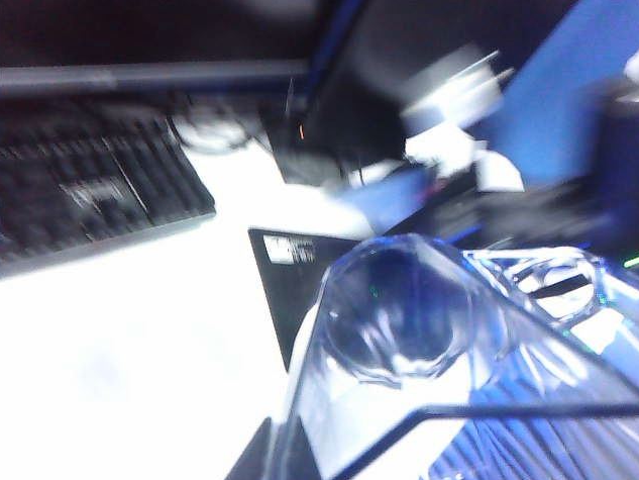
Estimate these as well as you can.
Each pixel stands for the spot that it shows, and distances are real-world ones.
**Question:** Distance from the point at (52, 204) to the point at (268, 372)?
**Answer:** 24.8 cm

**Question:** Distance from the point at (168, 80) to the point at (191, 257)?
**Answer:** 18.2 cm

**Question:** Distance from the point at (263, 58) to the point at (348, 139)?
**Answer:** 22.3 cm

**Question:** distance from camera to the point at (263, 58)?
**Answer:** 55.0 cm

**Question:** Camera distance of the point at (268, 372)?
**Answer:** 45.5 cm

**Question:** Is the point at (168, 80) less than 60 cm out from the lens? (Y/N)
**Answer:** Y

